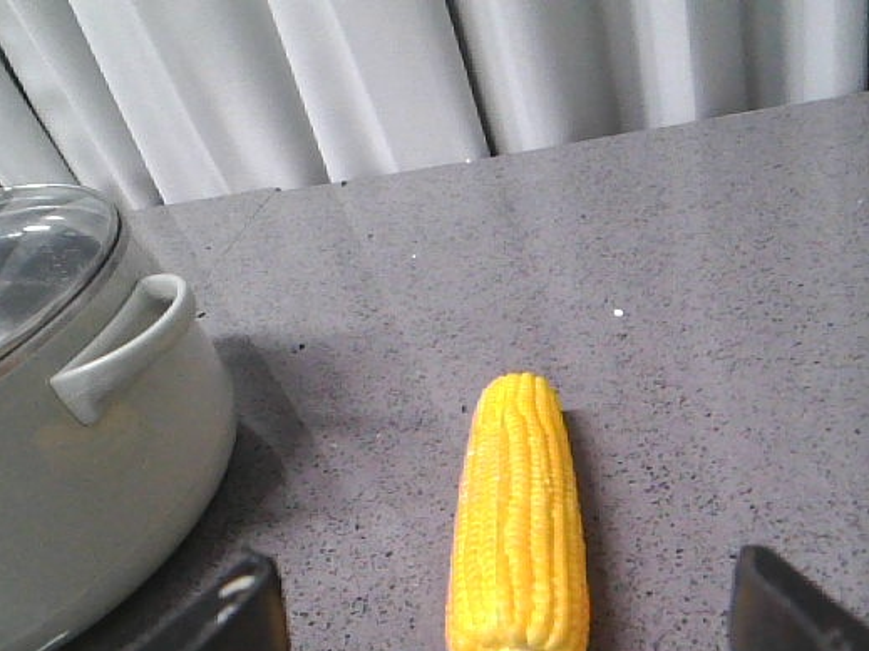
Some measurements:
How far apart sideways are the gripper tips and the corn, and in what direction?
Right: 0.006 metres
How much farther forward along the tool axis is the corn than the fingertips?
0.138 metres
